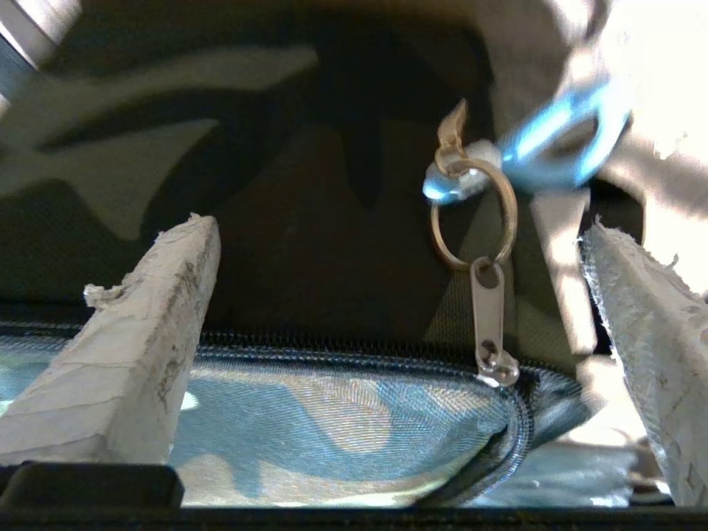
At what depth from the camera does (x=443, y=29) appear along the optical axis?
0.217 metres

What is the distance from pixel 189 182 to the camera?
0.516 ft

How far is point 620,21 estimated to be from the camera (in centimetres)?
21.8

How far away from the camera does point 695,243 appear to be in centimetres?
32.9

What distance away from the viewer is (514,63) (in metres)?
0.232

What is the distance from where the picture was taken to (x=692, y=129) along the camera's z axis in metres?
0.258

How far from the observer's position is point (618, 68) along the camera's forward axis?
23.4cm

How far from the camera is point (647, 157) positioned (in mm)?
276

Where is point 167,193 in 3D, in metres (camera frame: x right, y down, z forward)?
(-0.060, -0.023, 0.155)

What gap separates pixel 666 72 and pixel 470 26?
0.347ft

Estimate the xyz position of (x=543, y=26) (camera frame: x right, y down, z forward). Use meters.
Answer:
(0.089, -0.112, 0.220)

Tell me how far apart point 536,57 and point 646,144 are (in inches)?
3.72
